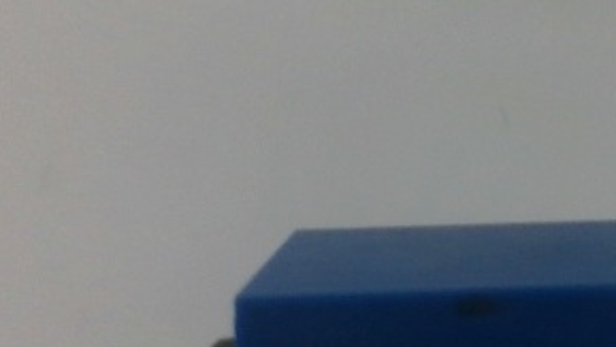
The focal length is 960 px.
Looking through the camera, the point at column 192, row 20 is about 236 millimeters away.
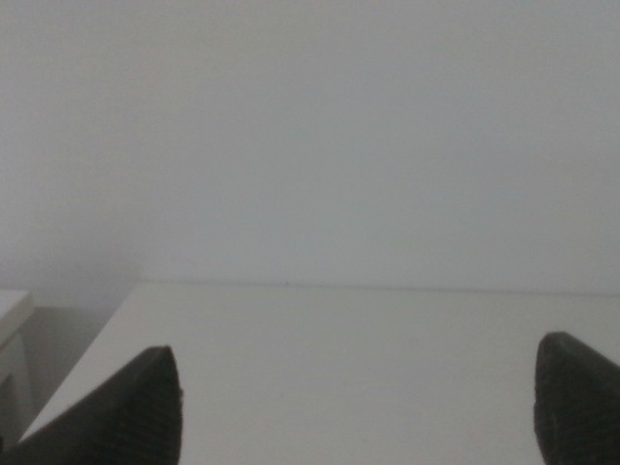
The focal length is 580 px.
Looking through the camera, the point at column 505, row 181 is about 619 millimeters away.
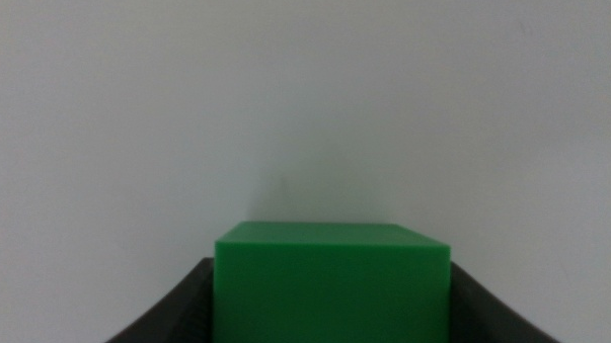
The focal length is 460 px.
Looking through the camera, the point at column 334, row 235 is about 121 millimeters away.
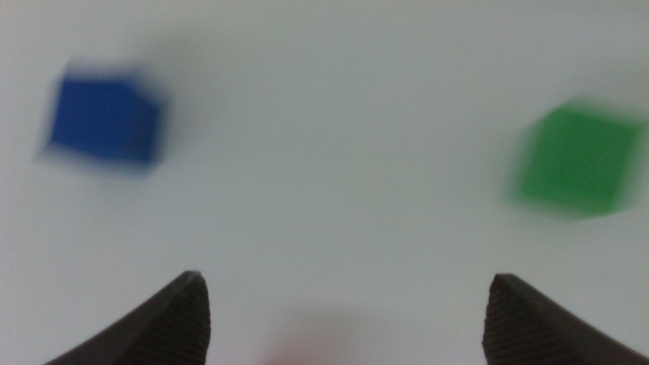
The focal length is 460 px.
Looking through the camera, the point at column 300, row 288 is about 306 millimeters away.
